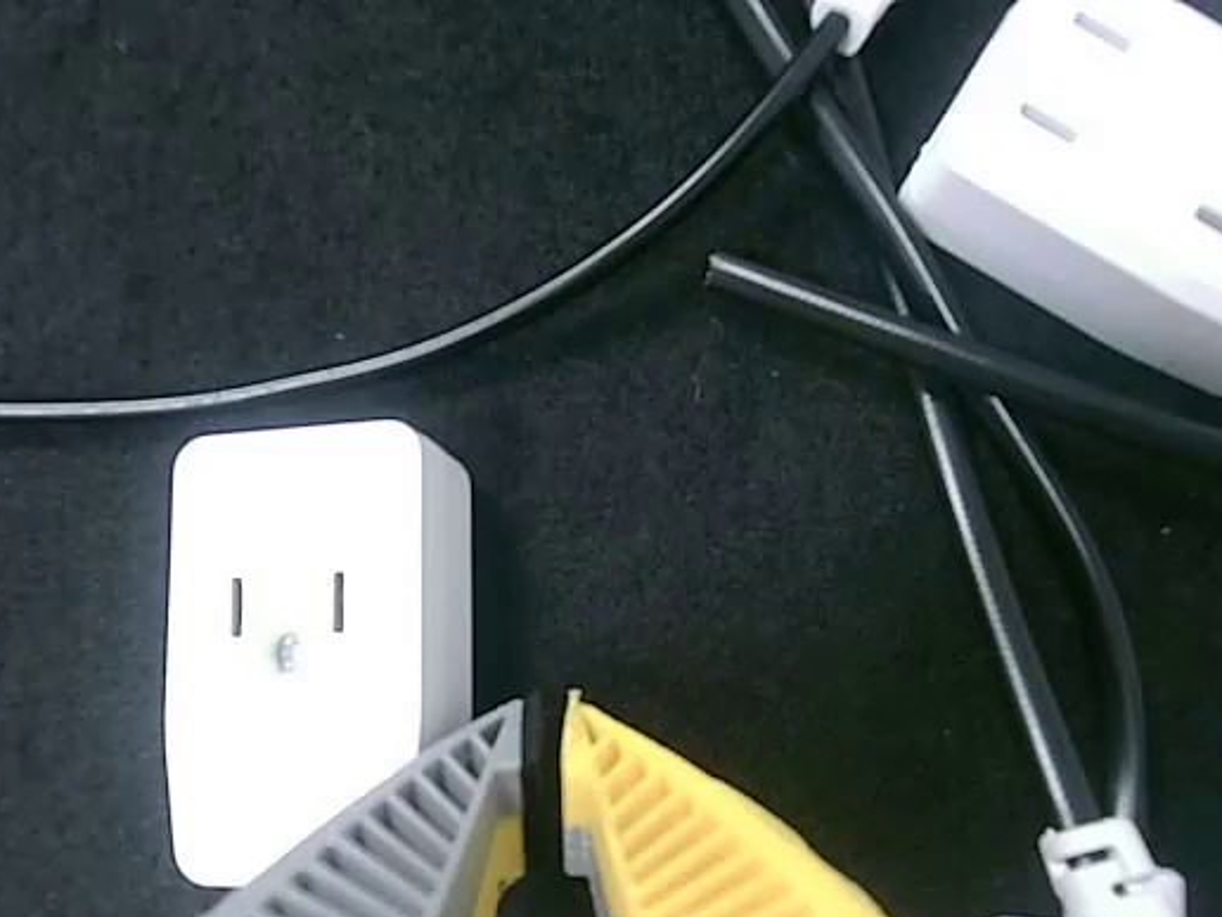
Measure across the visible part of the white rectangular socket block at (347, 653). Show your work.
Physical size ≈ 3.1 cm
Edge pixels: (166, 653), (470, 653)
Size in the image = 470 − 166 = 304 px
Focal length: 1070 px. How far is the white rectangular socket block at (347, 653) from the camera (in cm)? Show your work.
Depth = focal length × physical size / size in the image = 1070 × 3.1 / 304 = 10.9 cm
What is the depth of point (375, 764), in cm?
10.6
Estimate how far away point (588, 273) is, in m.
0.13
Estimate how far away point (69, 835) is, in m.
0.13
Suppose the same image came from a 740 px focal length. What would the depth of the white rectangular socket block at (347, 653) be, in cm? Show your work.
Depth = focal length × physical size / size in the image = 740 × 3.1 / 304 = 7.5 cm
